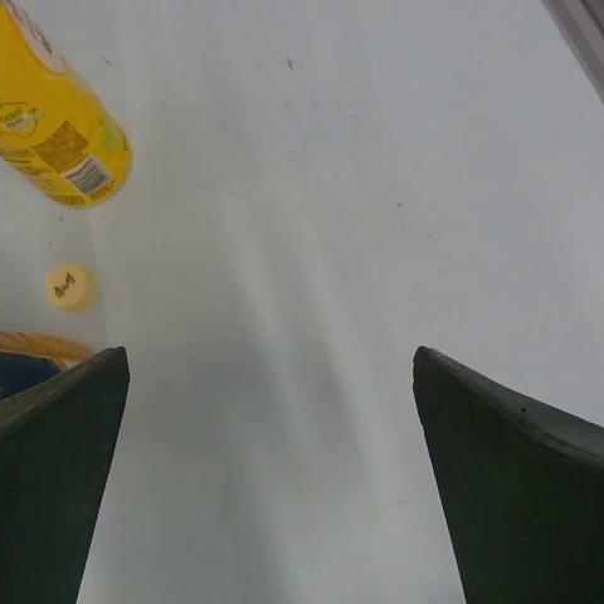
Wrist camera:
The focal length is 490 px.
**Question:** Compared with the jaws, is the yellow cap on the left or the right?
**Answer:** Left

